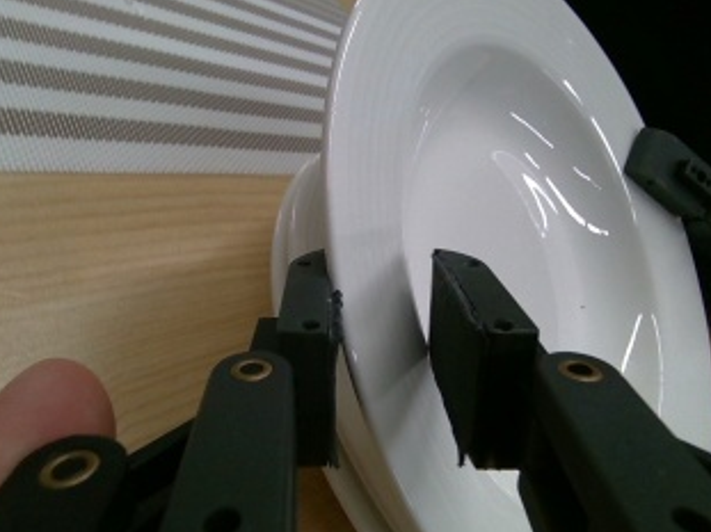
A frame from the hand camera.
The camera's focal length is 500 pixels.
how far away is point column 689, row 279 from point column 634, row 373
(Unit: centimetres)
about 5.1 centimetres

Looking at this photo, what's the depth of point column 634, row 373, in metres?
about 0.205 metres

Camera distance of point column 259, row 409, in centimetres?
about 6.1 centimetres

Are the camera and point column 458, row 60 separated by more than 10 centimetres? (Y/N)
Y

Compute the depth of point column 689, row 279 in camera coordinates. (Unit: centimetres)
about 21.9 centimetres

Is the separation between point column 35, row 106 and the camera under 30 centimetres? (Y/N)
Y

